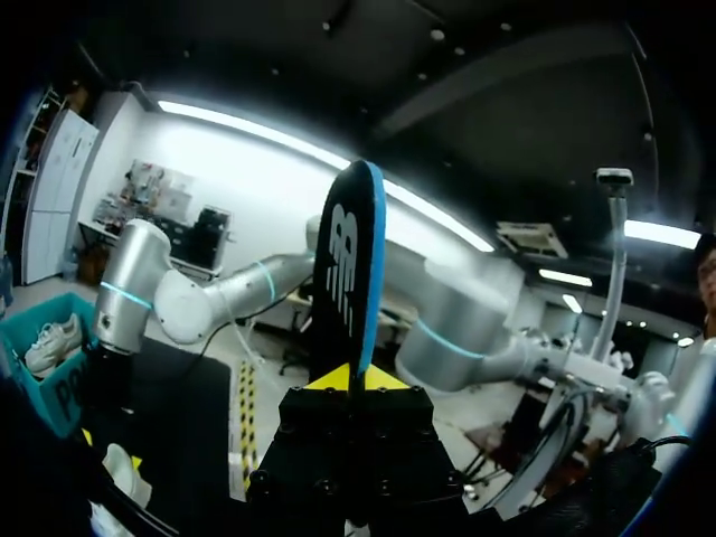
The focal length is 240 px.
Q1. does the spot at (x=198, y=332) sit further than 0.6 m away from the lens
A1. no

Q2. At what distance from the camera does the spot at (x=243, y=373) appear? (in meters)
A2. 1.90

Q3. Say how much deeper the spot at (x=228, y=358) sits than the spot at (x=412, y=382). (in meters)
A3. 1.71

Q4. What's the camera depth reading for the spot at (x=555, y=233)? (in meters)
A4. 2.34

Q5. Give the 3D distance separating the spot at (x=198, y=332) and the spot at (x=412, y=382). (in meters)
A5. 0.30

